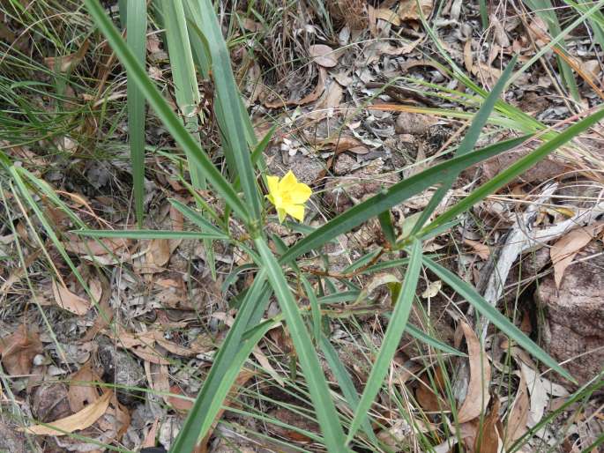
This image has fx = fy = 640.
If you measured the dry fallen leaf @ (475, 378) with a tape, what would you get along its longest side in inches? about 3.9 inches
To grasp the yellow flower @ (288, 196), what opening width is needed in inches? about 1.9 inches
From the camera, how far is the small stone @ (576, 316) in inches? about 27.8 inches
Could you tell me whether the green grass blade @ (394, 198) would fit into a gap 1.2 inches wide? yes
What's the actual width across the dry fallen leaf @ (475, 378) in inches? about 0.9 inches
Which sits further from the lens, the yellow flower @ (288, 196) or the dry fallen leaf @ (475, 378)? the dry fallen leaf
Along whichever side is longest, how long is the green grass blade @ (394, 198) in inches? about 8.2 inches
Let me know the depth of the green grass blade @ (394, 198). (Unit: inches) about 19.1 inches
